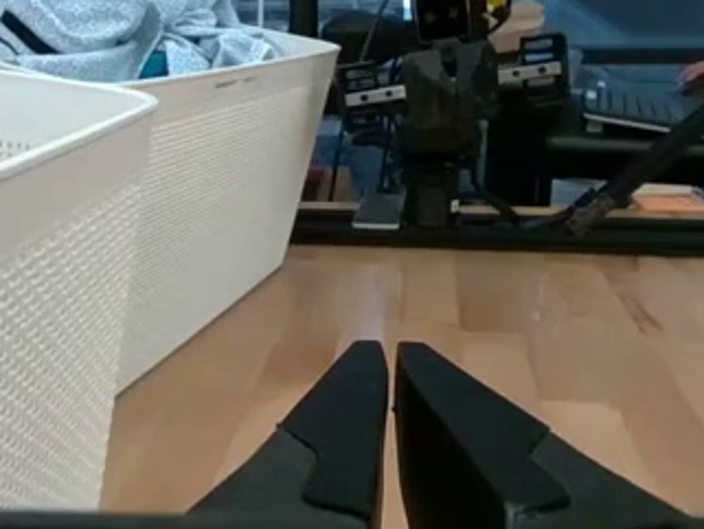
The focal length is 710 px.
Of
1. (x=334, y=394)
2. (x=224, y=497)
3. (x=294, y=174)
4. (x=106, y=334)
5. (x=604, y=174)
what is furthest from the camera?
(x=604, y=174)

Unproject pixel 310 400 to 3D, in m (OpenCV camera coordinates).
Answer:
(-0.005, 0.016, 0.082)

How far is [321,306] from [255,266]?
6.8cm

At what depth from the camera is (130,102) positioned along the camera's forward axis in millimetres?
254

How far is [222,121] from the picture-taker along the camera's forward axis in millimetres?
459

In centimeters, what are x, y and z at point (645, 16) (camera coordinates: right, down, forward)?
(104.7, -88.9, 259.6)

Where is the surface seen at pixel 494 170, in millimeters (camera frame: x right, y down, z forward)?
(194, -130, 992)

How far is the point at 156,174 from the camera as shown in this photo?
401 mm

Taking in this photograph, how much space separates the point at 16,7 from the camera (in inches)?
18.10

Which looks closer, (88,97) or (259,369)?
(88,97)

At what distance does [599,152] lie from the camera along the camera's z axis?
964 millimetres

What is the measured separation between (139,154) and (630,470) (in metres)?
0.315

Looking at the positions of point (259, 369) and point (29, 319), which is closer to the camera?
point (29, 319)

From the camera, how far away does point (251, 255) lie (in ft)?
1.947

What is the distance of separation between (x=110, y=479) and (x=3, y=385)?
21.6 centimetres

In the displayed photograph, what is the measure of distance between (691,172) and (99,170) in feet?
2.984

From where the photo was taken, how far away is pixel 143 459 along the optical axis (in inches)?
15.20

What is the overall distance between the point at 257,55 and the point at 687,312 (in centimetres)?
41.5

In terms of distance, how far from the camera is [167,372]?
0.485m

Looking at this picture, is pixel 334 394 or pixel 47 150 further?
pixel 47 150

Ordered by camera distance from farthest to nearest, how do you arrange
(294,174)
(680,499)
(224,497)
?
1. (294,174)
2. (680,499)
3. (224,497)

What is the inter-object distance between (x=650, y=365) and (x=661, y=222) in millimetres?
315

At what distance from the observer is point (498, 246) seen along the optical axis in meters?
0.750
